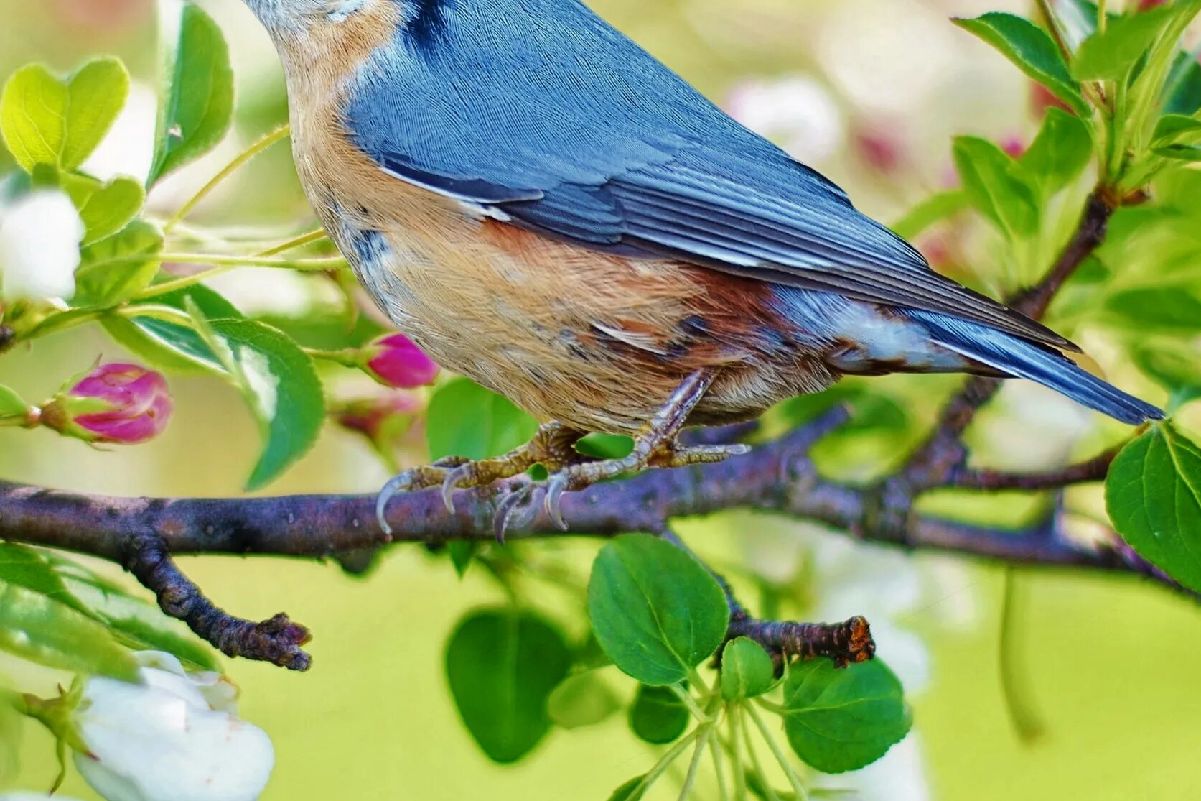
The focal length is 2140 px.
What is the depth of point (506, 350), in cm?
26.6
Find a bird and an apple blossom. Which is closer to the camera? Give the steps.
Bird: at (560, 190), depth: about 28.5 cm
Apple blossom: at (172, 747), depth: about 22.5 cm
Depths: 22.5 < 28.5
Closer to the camera: apple blossom
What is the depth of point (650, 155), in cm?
29.1
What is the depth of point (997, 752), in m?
0.299
